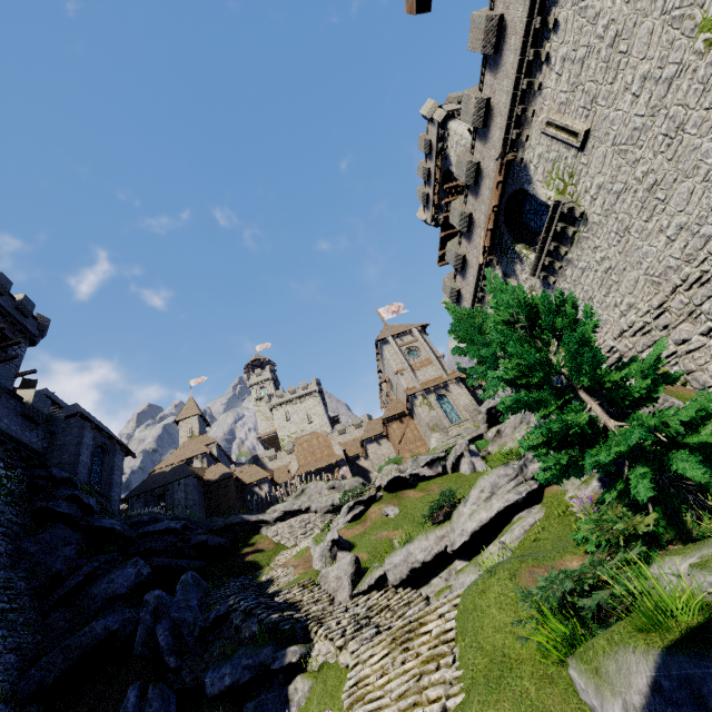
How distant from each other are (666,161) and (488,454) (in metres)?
23.8

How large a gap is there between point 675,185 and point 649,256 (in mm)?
2497

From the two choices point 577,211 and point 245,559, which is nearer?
point 577,211

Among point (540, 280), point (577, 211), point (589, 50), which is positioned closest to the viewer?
point (589, 50)

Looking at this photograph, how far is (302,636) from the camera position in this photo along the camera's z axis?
508 inches

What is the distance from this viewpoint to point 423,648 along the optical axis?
8.73 m

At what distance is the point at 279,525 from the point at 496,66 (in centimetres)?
3287

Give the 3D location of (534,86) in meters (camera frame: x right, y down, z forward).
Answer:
(7.77, -11.75, 15.50)

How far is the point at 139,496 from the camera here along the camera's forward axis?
3444cm

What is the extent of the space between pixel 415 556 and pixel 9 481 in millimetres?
22071

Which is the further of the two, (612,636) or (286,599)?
(286,599)

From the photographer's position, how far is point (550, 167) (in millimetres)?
16172

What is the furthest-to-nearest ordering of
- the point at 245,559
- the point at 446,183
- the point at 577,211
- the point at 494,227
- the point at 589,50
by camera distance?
the point at 446,183 → the point at 245,559 → the point at 494,227 → the point at 577,211 → the point at 589,50

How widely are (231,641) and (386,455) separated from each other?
92.4 ft

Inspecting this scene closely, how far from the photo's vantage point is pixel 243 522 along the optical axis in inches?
1136

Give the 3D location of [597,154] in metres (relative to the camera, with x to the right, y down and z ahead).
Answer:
(9.43, -7.87, 13.88)

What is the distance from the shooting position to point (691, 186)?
1134 cm

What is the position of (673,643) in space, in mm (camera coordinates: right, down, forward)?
(3314, 3001, 3715)

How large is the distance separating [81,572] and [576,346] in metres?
26.4

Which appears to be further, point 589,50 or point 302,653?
point 589,50

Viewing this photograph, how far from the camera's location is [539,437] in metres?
7.76

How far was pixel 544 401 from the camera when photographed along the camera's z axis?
28.0ft

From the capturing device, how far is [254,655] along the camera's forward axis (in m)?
12.5
